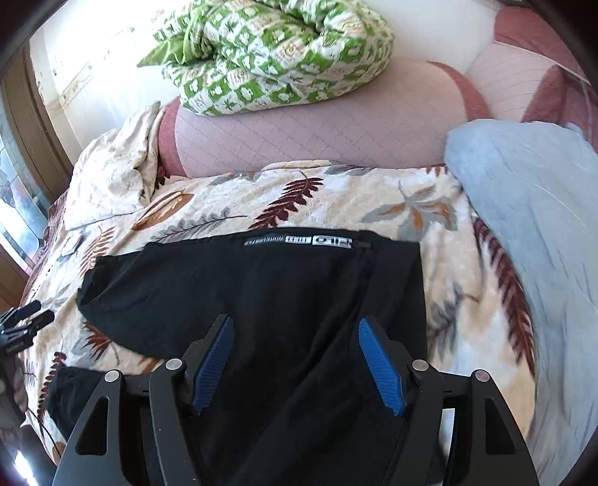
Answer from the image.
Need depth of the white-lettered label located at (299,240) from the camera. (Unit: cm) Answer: 27.3cm
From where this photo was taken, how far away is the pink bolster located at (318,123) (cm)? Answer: 36.8cm
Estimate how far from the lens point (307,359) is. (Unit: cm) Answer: 19.0cm
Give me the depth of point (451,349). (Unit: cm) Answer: 17.6cm
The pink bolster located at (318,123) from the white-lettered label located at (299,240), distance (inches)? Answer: 9.7in
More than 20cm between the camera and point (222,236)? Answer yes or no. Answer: Yes
